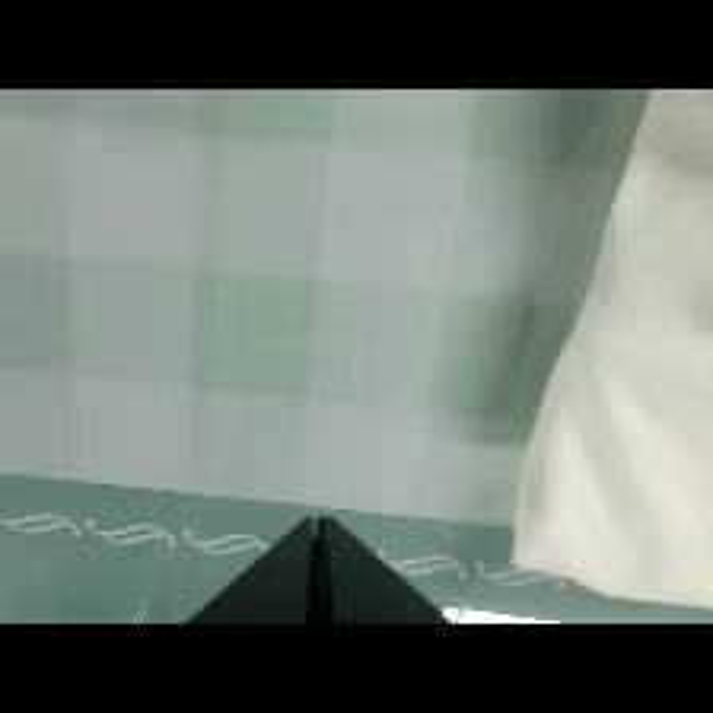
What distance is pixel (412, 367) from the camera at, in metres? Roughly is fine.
Around 0.25 metres.
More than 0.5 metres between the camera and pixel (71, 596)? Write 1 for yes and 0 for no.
0
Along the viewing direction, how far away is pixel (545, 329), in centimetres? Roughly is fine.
Estimated at 24 centimetres.
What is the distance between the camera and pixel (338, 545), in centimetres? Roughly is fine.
About 17 centimetres.
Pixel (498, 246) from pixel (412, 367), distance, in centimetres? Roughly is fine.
They're about 5 centimetres apart.
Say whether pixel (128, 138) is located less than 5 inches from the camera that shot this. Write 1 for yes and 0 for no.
0
